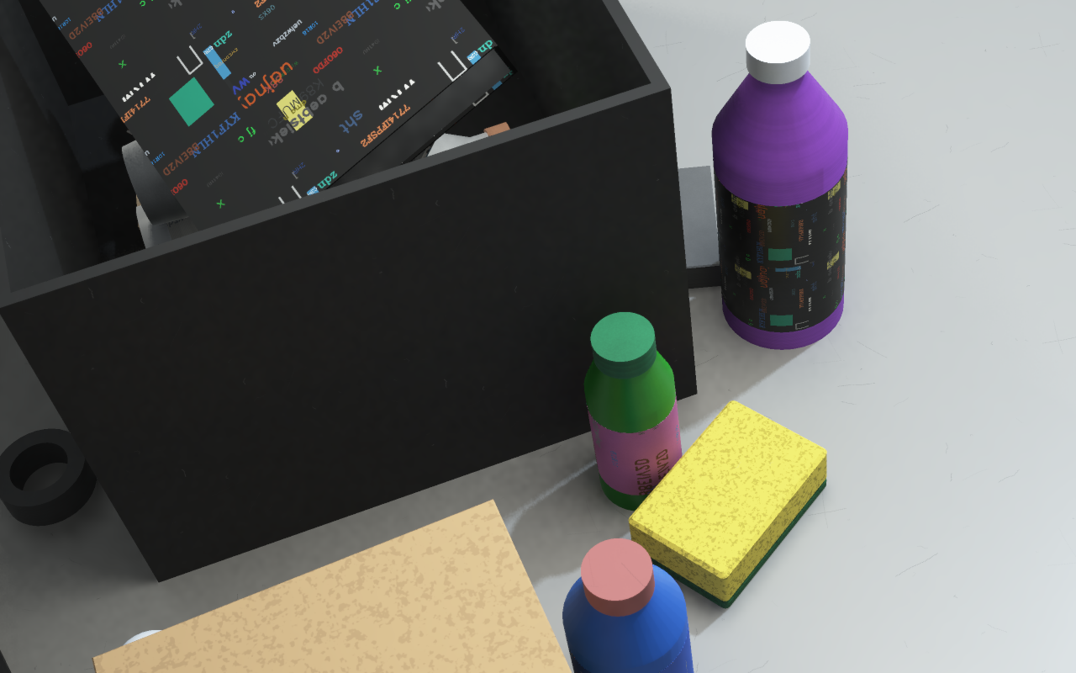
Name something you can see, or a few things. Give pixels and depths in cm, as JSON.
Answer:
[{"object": "bottle", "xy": [630, 409], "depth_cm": 77.1}]

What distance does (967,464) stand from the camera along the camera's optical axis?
828mm

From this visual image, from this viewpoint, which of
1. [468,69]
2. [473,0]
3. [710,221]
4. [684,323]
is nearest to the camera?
[468,69]

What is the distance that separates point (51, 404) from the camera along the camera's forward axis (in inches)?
36.69

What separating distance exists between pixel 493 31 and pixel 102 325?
45.9cm

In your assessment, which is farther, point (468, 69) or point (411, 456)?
point (411, 456)

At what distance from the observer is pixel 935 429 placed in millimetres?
844

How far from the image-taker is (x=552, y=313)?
0.792 m

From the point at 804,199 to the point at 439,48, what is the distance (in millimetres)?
194

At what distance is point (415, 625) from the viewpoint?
2.284ft

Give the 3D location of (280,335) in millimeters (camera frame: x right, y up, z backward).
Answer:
(-117, 1, -742)

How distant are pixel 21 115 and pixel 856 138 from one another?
48.1 centimetres

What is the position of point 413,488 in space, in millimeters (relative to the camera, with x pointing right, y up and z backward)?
(-66, -80, -857)

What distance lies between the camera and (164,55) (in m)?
0.798

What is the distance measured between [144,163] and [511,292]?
0.231 meters

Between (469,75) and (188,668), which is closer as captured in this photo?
(188,668)

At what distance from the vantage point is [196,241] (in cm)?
68.7

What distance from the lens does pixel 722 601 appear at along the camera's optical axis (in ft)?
2.591
